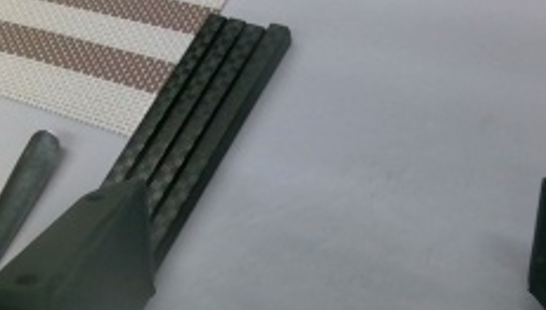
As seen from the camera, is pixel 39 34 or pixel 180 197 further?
pixel 39 34

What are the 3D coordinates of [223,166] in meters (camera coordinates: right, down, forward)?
(-0.013, 0.003, 0.133)

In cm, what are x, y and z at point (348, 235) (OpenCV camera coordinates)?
(1.8, 1.9, 11.8)

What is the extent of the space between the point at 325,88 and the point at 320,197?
32mm

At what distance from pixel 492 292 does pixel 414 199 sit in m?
0.027

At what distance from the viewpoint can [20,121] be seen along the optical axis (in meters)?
0.153

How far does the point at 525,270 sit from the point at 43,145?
0.406 ft

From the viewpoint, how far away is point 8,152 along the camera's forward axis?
14.8 centimetres

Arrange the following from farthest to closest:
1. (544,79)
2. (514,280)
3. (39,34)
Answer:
1. (39,34)
2. (544,79)
3. (514,280)

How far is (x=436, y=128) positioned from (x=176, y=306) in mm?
76

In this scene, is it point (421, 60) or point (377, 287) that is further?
point (421, 60)

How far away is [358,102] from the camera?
0.444 feet

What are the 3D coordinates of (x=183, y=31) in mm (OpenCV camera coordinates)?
(-27, -37, 158)

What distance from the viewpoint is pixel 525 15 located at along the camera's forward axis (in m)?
0.140

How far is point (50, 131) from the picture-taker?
0.149 metres

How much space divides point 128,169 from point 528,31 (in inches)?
4.41

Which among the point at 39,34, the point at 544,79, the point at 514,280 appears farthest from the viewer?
the point at 39,34

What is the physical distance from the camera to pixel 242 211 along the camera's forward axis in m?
0.126

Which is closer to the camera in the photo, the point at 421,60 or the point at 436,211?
the point at 436,211

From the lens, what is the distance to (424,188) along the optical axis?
12.1 cm

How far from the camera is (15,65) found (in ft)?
0.539

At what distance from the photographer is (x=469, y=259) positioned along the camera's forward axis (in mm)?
111
